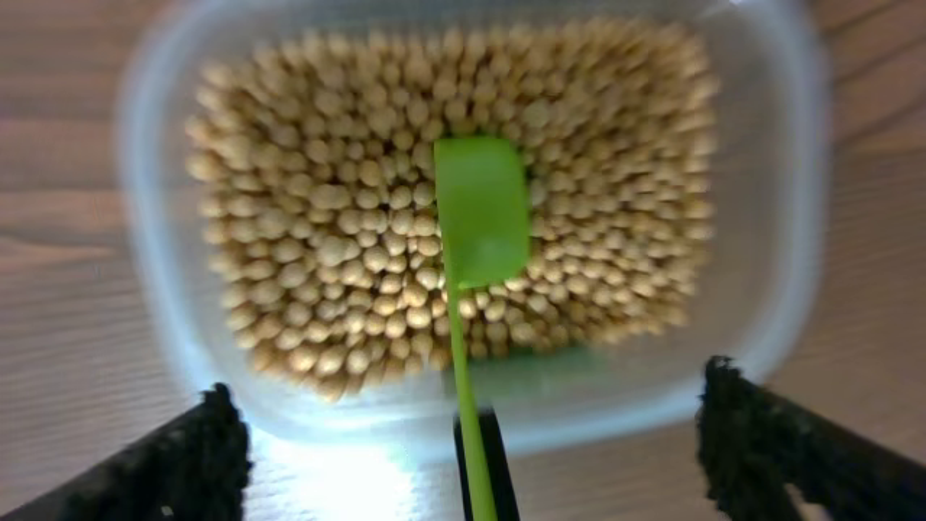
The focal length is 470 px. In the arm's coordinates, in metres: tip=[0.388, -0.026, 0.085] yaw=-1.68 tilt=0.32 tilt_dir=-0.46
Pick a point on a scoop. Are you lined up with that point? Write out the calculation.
Scoop: pixel (483, 209)
Spot straight below the gripper: (443, 365)
Error right in the image ≈ 0.011 m
Error up in the image ≈ 0.043 m
Image right, in the arm's axes = (cos(yaw), sin(yaw)) = (cos(-1.68), sin(-1.68)) = (-0.109, -0.994)
Image up, in the arm's axes = (-sin(yaw), cos(yaw)) = (0.994, -0.109)
Move = error right × image right + error up × image up = 0.011 × (-0.109, -0.994) + 0.043 × (0.994, -0.109) = (0.042, -0.016) m
Goal = tip + move = (0.388, -0.026) + (0.042, -0.016) = (0.430, -0.042) m
Length of the move = √(0.042² + (-0.016)²) = 0.045 m
Lined up (within 0.02 m)? 0.045 ≥ 0.02, so no
